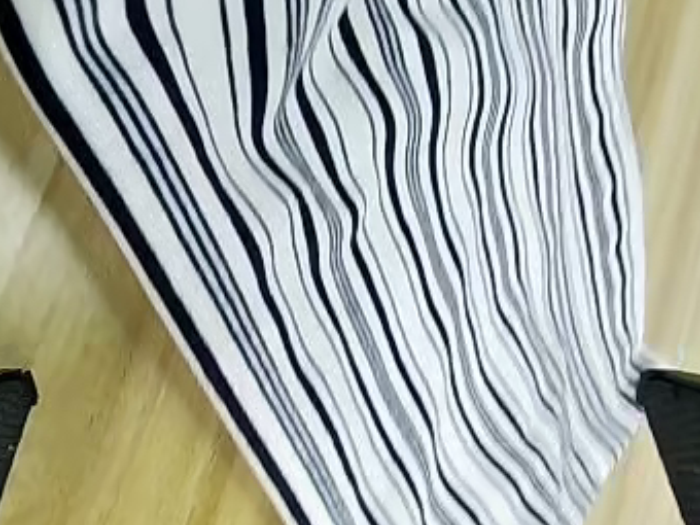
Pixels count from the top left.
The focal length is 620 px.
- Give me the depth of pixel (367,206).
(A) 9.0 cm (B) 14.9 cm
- B
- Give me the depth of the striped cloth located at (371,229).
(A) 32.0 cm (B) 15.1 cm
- B
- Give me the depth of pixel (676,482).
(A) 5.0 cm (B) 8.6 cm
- B
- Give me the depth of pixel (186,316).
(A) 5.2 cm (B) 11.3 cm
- B
